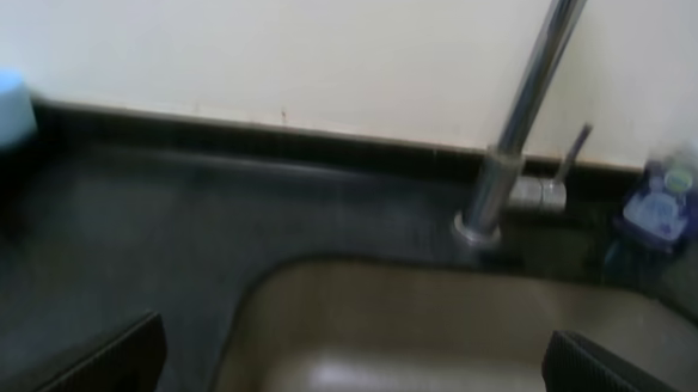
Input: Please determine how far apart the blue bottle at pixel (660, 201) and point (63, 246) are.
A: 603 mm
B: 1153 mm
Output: A
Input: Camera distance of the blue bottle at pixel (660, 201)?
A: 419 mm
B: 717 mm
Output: A
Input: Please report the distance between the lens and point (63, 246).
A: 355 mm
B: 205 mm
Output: A
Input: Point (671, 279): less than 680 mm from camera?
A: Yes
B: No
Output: A
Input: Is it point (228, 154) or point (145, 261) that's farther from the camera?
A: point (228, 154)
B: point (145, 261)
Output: A
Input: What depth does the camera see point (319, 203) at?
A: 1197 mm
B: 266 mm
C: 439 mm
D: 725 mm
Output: C
